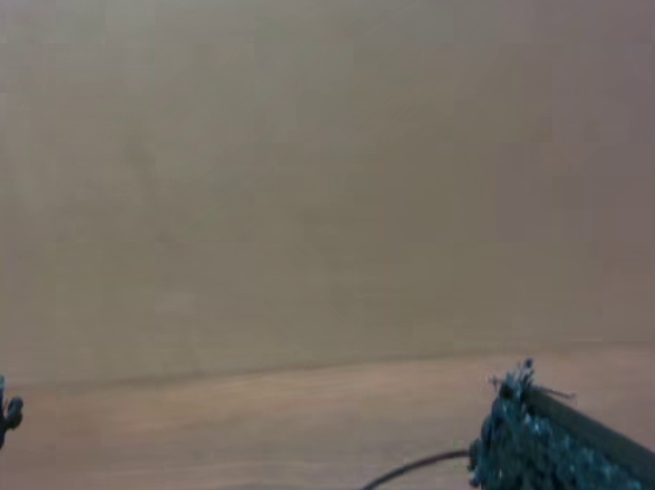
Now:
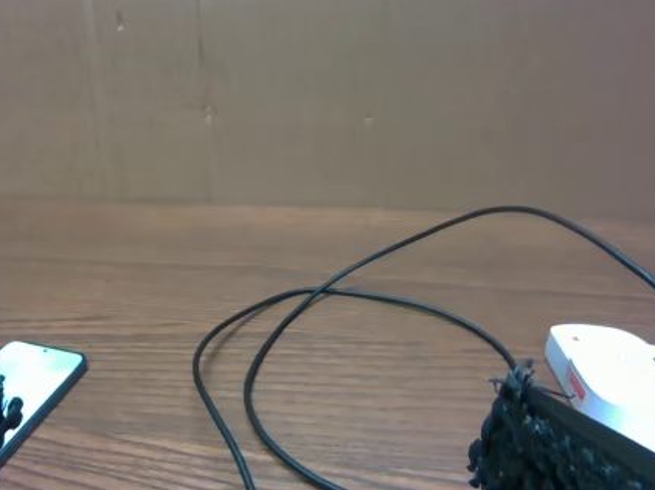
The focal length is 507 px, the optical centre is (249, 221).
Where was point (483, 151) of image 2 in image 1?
[473, 293]
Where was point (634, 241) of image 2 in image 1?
[653, 380]
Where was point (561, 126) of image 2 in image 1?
[550, 261]
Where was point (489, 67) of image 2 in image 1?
[462, 216]
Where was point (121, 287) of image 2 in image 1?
out of view
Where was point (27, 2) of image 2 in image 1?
out of view
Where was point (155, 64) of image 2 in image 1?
[114, 255]
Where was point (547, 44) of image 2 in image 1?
[518, 188]
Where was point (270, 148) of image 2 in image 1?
[249, 317]
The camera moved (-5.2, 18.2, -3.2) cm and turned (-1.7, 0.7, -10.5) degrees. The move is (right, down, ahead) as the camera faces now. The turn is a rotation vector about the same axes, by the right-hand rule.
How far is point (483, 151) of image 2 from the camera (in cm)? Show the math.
In image 1: (473, 293)
Lens distortion: small
Corrected for the turn = (473, 293) rotated by (1.7, -0.7, 10.5) degrees = (449, 316)
Parallax in y = 316 − 151 = 165 px
Pixels from centre = 316 − 221 = 95 px
Depth = (focal length × move down − pixels from centre × move ahead) / parallax = (507 × 18.2 − 95 × (-3.2)) / 165 = (9227.4 − (-304)) / 165 = 9531.4 / 165 = 57.8 cm
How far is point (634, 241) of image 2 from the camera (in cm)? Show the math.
In image 1: (653, 380)
Lens distortion: small
Corrected for the turn = (653, 380) rotated by (1.7, -0.7, 10.5) degrees = (605, 431)
Parallax in y = 431 − 241 = 190 px
Pixels from centre = 431 − 221 = 210 px
Depth = (focal length × move down − pixels from centre × move ahead) / parallax = (507 × 18.2 − 210 × (-3.2)) / 190 = (9227.4 − (-672)) / 190 = 9899.4 / 190 = 52.1 cm
